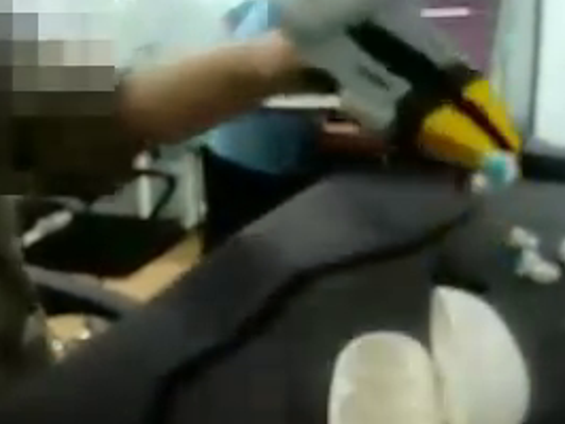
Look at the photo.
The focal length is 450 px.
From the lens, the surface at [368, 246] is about 33.2 centimetres away.
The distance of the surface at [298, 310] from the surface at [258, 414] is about 8.7 centimetres.
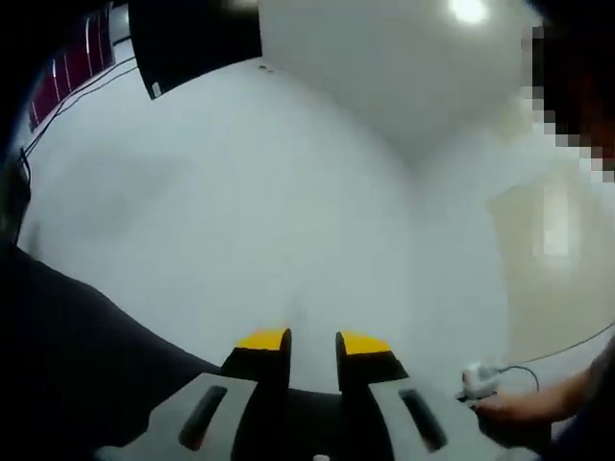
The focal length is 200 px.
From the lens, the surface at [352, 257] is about 82.7 centimetres away.
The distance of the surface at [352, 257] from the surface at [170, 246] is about 67.9 centimetres.
